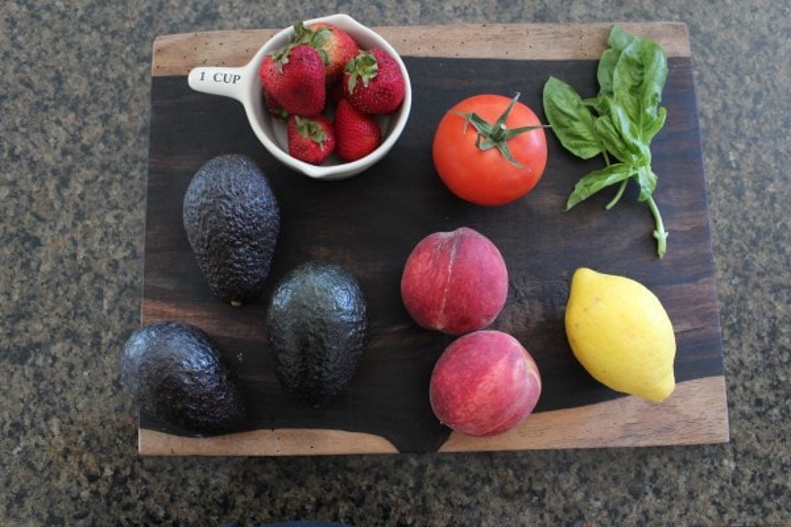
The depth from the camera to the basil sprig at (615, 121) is 28.1 inches.
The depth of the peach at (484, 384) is 25.7 inches.
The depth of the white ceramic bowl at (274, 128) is 27.8 inches.
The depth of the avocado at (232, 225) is 26.3 inches.
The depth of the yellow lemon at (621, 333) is 26.1 inches.
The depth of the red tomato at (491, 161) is 26.2 inches.
